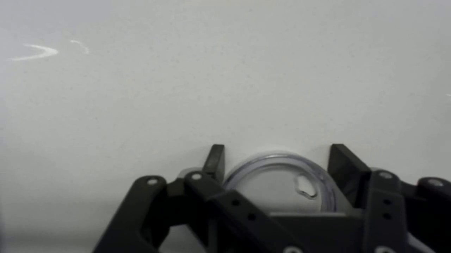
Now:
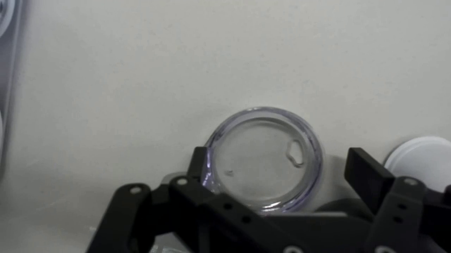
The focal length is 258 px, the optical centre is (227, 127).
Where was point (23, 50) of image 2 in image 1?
out of view
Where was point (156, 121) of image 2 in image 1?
hidden
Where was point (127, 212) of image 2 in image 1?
on the gripper
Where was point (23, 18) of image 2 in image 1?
out of view
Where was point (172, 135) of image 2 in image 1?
hidden
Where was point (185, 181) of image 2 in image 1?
on the gripper
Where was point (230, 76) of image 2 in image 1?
hidden
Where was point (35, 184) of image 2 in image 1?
out of view
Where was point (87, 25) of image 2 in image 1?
[42, 164]
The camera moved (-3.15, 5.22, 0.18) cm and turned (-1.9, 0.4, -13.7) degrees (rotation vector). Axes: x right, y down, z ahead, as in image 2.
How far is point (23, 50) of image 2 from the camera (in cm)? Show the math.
Match in image 1: out of view, so can't triangulate
Depth by eye ~ 16.0 cm
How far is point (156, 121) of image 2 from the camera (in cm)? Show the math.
Match in image 1: hidden, so can't triangulate
Depth by eye ~ 17.1 cm
